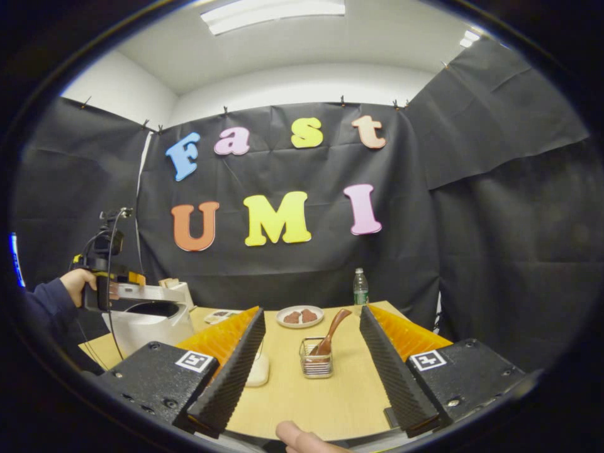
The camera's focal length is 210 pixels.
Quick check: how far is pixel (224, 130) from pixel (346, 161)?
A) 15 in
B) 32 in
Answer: B)
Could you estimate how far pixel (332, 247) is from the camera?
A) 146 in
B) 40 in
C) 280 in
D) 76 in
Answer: B)
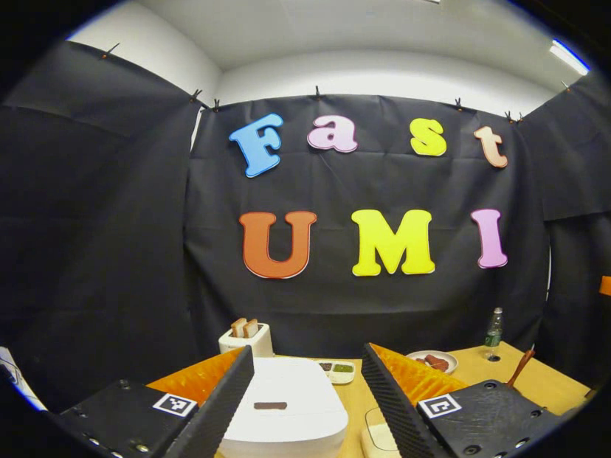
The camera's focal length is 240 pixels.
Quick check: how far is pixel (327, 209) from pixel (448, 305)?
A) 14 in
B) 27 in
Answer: B)
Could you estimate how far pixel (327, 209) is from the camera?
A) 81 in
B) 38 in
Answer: B)
